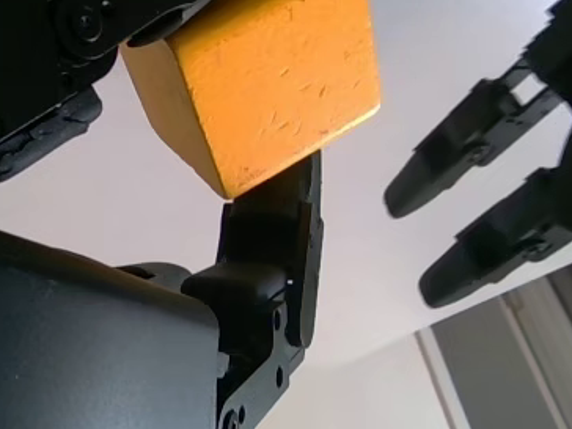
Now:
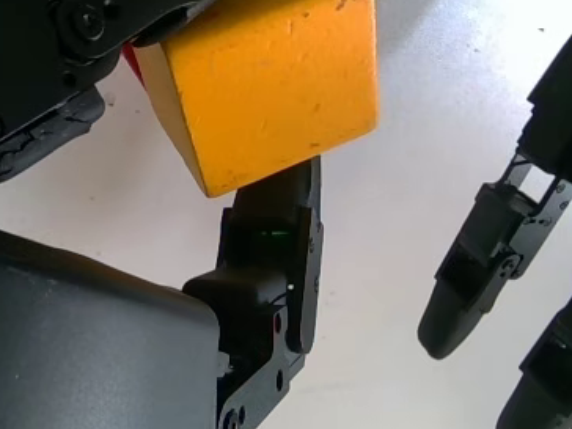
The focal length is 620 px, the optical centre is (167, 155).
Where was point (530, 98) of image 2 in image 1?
[551, 9]
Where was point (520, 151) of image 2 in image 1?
[526, 57]
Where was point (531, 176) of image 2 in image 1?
[527, 81]
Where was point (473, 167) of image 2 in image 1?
[487, 63]
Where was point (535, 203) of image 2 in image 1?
[519, 105]
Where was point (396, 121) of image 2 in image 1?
[426, 4]
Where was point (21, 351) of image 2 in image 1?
on the gripper
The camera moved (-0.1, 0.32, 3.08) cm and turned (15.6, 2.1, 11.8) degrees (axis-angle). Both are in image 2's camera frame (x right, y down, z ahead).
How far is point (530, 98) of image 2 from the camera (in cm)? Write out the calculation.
In image 1: (551, 9)
Lens distortion: too large to triangulate
Depth by eye ≈ 22.6 cm
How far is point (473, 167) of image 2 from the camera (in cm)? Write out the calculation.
In image 1: (487, 63)
Lens distortion: small
Corrected for the turn = (487, 63) rotated by (-15.6, -2.1, -11.8) degrees = (446, 172)
Parallax in x = 446 - 473 = -27 px
Pixels from centre = 446 - 167 = 279 px
Depth = (focal length * move right - pixels from centre * move ahead) / parallax = (620 * (-0.1) - 279 * 3.08) / (-27) = (-62 - 859.32) / (-27) = -921.32 / (-27) = 34.1 cm
